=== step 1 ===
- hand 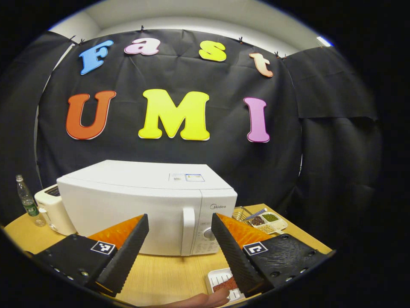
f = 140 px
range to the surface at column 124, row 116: 53cm
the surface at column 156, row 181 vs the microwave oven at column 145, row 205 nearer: The microwave oven at column 145, row 205
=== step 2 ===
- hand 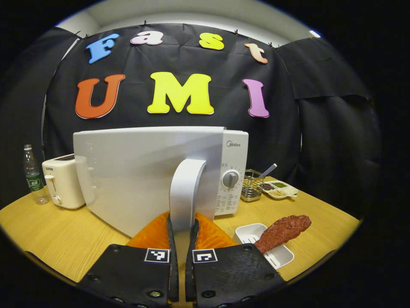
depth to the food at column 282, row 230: 18cm
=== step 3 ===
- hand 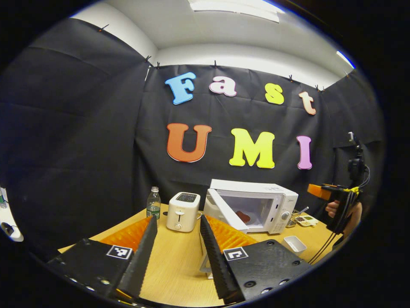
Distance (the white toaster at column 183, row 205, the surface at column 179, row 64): 128cm
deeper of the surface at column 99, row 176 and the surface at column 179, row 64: The surface at column 179, row 64
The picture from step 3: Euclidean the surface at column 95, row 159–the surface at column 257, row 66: 160cm
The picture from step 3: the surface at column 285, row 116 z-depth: 92cm
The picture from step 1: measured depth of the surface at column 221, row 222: 13cm
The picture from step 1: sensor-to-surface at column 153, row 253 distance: 23cm
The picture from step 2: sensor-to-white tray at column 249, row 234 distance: 23cm
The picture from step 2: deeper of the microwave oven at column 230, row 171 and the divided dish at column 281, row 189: The divided dish
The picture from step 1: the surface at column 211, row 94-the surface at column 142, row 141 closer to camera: The surface at column 142, row 141
